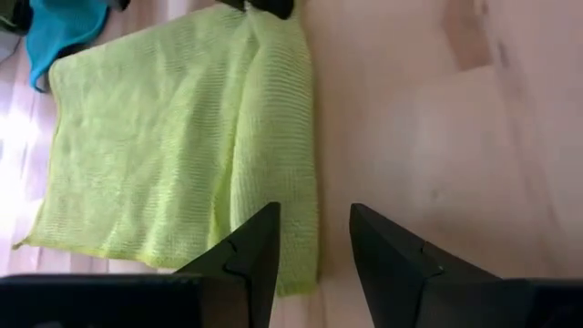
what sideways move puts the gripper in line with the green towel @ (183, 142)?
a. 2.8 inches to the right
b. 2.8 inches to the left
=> b.
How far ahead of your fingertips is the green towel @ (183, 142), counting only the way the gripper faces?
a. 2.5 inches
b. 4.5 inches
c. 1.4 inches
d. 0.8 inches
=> a.
